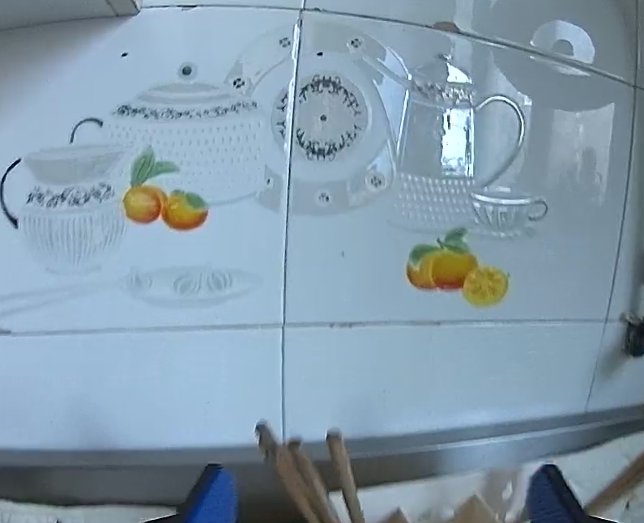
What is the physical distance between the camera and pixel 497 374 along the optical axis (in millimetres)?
448

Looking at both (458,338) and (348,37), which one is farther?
(458,338)

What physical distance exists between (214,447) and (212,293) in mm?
136

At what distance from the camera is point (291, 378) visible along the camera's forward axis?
41.0 cm

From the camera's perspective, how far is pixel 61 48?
323 mm

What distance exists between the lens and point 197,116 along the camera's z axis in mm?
356

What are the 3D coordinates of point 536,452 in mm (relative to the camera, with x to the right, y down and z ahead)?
(219, 192, 450)

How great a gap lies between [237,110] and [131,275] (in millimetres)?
147

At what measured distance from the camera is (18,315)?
1.163 feet

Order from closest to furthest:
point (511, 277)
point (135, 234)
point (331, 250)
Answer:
point (135, 234) → point (331, 250) → point (511, 277)

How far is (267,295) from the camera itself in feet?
1.29

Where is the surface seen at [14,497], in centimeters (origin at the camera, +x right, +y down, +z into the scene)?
(-28.8, 19.6, 35.4)

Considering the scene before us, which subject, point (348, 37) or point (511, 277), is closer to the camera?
point (348, 37)

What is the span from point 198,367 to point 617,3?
0.53 m

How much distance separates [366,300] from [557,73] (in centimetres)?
27.3

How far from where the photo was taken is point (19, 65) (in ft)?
1.04

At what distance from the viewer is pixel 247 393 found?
15.93 inches

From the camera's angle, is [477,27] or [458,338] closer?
[477,27]

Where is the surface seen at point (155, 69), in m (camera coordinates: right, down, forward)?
(-0.126, -0.147, 0.342)

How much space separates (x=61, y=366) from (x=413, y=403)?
1.027 feet

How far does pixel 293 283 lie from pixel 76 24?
27.6cm

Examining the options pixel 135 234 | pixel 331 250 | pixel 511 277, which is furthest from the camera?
pixel 511 277

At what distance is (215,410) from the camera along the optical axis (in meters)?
0.40
